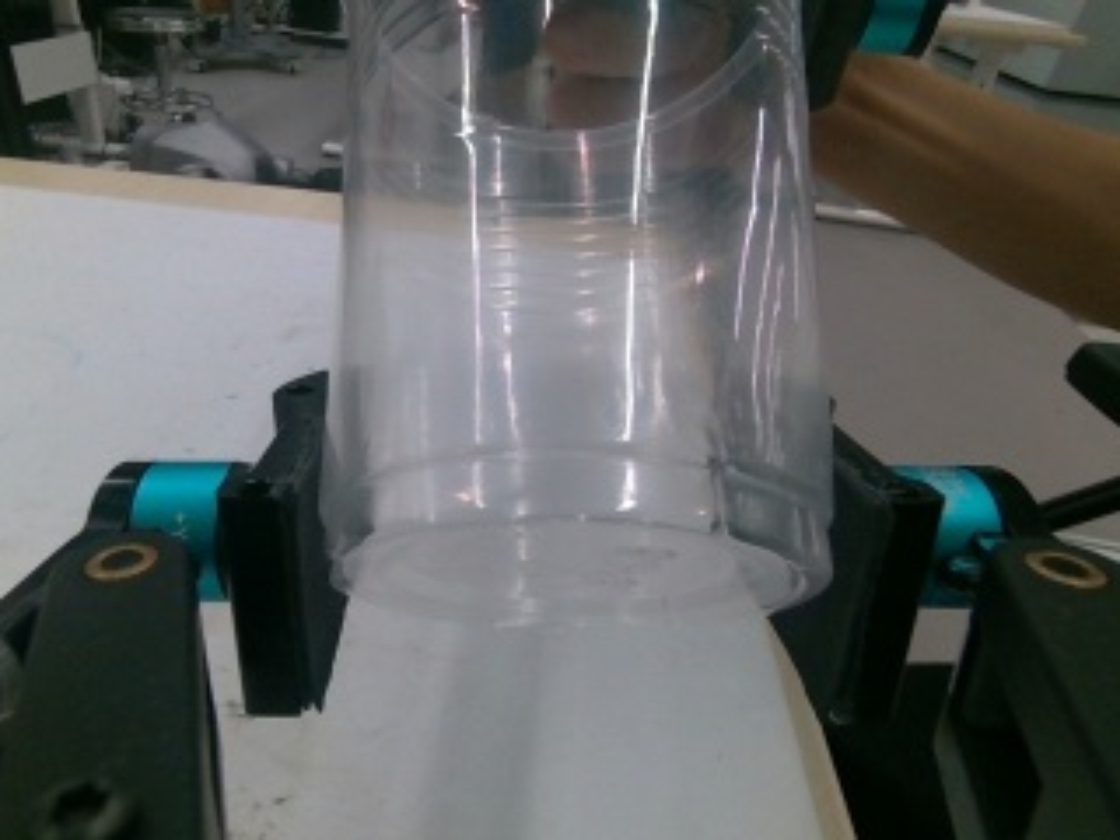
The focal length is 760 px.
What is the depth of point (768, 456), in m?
0.077
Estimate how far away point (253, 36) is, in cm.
415.2
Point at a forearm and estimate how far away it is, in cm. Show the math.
Location: (1076, 208)
Opposite edges: (1001, 275), (1052, 119)
Apparent size = √((1052 - 1001)² + (275 - 119)²) = 164 px
True size ≈ 5.8 cm
Distance = focal length × true size / apparent size = 760 × 5.8 / 164 = 26.9 cm
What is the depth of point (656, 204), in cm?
7.8
